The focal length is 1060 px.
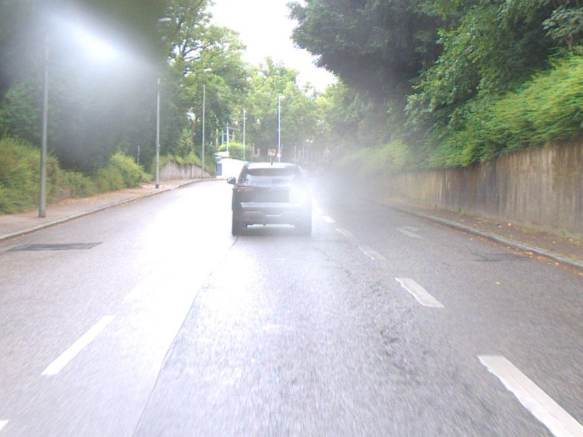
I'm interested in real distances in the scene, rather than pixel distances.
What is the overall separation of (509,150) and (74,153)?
86.5 feet

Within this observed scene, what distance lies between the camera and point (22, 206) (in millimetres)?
34490

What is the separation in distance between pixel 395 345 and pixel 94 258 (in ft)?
36.7

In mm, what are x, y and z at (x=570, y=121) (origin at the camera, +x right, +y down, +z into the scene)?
(5487, -1815, 20732)

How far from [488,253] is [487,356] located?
11145 millimetres

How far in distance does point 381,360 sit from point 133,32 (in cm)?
3782

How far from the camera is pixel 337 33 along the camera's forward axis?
3944 centimetres

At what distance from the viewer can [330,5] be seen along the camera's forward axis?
127ft

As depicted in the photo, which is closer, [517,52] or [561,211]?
[561,211]

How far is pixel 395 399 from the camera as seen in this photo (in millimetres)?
7164

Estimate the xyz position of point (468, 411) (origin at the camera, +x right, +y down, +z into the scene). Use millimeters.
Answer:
(1125, 1164, 6798)

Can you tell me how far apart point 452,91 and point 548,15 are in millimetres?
7931

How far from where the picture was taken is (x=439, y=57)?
41.2 m

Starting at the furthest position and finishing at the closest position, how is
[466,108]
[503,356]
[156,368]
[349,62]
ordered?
[349,62] > [466,108] > [503,356] > [156,368]

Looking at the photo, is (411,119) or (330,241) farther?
(411,119)

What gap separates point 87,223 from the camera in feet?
106

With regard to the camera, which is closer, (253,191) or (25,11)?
(253,191)

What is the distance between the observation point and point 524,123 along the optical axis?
977 inches

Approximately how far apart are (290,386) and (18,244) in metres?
17.4

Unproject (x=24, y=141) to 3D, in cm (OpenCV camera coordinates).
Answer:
(-1057, -291, 4167)

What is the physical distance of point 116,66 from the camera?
50288 mm

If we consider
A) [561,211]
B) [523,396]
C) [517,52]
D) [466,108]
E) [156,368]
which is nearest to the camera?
[523,396]

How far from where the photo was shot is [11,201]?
34.1 m
